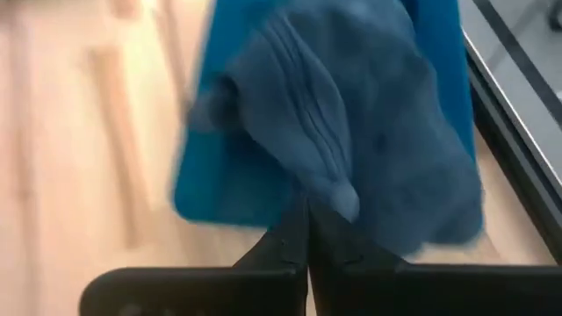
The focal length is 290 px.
Length of the straight line joining the spot at pixel x=16, y=189 and the spot at pixel x=540, y=200, in inches? Leave out the unit.
17.0
Estimate, in the real 3D scene, the distance from the spot at pixel x=44, y=100 to the spot at pixel x=89, y=64. (in inches) Leave out the unit.
2.1
What's the camera depth reading for the spot at pixel x=89, y=64, in inches? Leave out the unit.
11.0
Check which of the spot at pixel x=540, y=200 and the spot at pixel x=44, y=100 is farther from the camera.
spot at pixel x=44, y=100
How much distance separates the camera from the spot at pixel x=39, y=129, in inches? Leave out the unit.
10.2
In this photo, does the spot at pixel x=56, y=42 lie less than 30 inches from the point the shot was taken from? (Y/N)
Y
Please tell me the depth of the spot at pixel x=185, y=254 as seen from the camera. (in inches) Leave out the unit.
8.8
